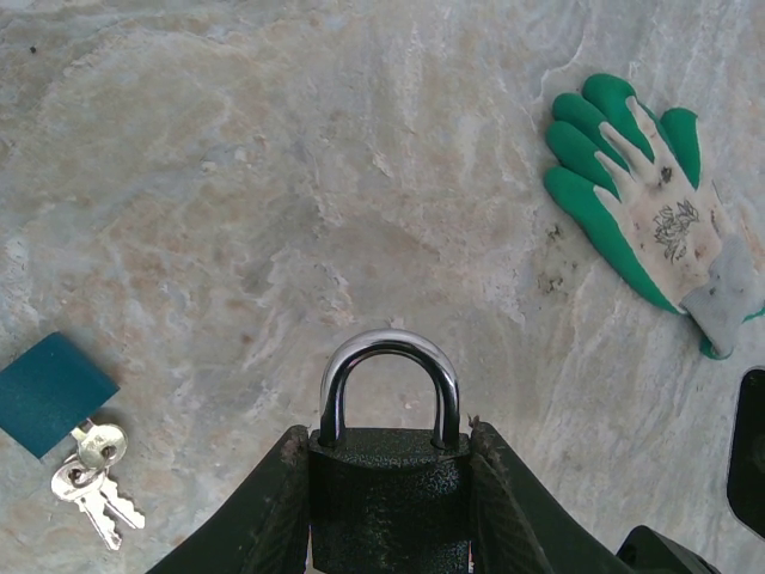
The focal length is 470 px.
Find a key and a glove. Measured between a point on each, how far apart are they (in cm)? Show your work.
Key: pixel (102, 443), depth: about 19.2 cm
Glove: pixel (630, 178), depth: about 29.3 cm
Gap in the image plane: about 30.3 cm
Depth gap = 29.3 - 19.2 = 10.1 cm
Distance = sqrt(gap in the image plane^2 + depth gap^2) = sqrt(30.3^2 + 10.1^2) = 31.9 cm
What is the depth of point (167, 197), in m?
0.21
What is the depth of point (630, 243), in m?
0.30
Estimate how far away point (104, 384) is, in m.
0.19
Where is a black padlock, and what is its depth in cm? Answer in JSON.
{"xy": [389, 487], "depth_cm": 8.6}
